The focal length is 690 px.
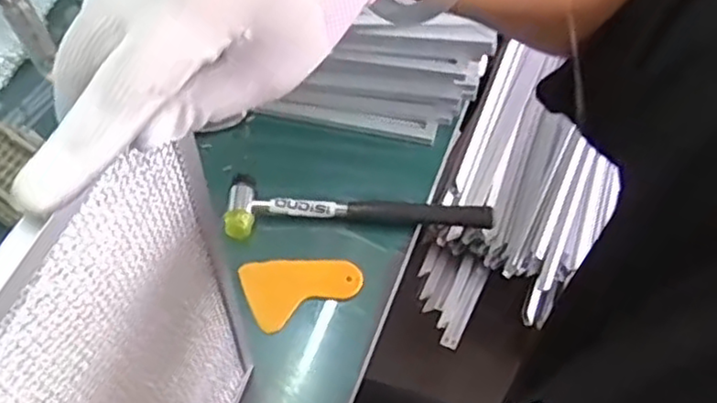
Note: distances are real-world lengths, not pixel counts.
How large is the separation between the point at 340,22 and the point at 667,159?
15.8cm

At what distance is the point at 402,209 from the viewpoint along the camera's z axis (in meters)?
0.637

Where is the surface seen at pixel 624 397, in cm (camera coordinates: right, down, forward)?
(11.3, 8.5, 29.7)

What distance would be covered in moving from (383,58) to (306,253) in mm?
193

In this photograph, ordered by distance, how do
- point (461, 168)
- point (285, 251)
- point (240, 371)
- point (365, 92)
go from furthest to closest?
point (461, 168), point (365, 92), point (285, 251), point (240, 371)

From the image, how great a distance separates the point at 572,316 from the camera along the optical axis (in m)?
0.353

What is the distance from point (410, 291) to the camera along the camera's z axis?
0.810 meters

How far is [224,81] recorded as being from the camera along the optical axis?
26.1cm

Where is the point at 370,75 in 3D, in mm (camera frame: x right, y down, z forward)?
(9, -116, 672)

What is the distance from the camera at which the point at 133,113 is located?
21.9 centimetres

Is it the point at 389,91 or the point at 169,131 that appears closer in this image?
the point at 169,131

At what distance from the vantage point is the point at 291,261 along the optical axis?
612 millimetres

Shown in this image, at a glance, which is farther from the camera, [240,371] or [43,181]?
[240,371]

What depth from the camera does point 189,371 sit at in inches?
19.01

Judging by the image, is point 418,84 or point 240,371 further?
point 418,84

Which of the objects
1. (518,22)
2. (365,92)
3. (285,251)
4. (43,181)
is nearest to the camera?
(43,181)

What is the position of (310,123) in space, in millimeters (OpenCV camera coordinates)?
(-50, -78, 712)

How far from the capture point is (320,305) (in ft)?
1.950

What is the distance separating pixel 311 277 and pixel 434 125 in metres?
0.208

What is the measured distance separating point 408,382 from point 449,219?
0.815ft

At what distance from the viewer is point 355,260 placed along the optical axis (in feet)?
2.042

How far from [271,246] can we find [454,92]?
0.745ft

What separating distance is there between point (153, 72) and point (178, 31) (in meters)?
0.015
